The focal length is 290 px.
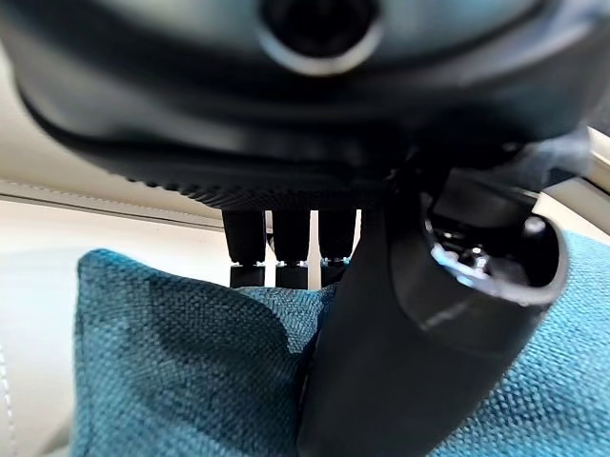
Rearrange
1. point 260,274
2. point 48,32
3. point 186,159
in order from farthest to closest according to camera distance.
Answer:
point 260,274 > point 186,159 > point 48,32

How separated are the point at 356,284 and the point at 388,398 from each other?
28mm

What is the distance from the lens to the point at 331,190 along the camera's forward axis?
0.073 meters

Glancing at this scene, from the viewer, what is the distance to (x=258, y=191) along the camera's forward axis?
0.074m

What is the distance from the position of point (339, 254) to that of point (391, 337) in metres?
0.076

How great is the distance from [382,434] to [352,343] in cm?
2.5

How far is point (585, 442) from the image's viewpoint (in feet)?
0.244

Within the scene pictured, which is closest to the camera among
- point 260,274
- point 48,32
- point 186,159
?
point 48,32

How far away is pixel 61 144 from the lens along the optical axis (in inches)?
2.38

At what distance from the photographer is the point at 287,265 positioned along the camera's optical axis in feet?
0.480

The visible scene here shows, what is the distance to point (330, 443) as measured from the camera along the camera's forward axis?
0.265 ft

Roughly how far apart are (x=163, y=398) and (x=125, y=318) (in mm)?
27

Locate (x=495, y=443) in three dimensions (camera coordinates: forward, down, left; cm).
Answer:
(7.8, 5.5, -4.8)

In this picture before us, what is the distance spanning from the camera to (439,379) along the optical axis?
0.063 metres

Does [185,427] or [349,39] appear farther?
[185,427]

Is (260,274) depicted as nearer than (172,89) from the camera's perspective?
No

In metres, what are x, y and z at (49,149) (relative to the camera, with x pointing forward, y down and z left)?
(0.196, -0.061, 0.184)

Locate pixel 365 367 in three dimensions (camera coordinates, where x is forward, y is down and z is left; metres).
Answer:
(0.071, 0.031, -0.012)

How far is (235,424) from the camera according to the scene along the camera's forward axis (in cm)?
8.3

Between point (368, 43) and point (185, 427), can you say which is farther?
point (185, 427)

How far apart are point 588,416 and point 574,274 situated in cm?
4.7

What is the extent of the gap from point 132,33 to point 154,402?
0.088 m

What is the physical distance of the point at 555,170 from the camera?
0.063 metres
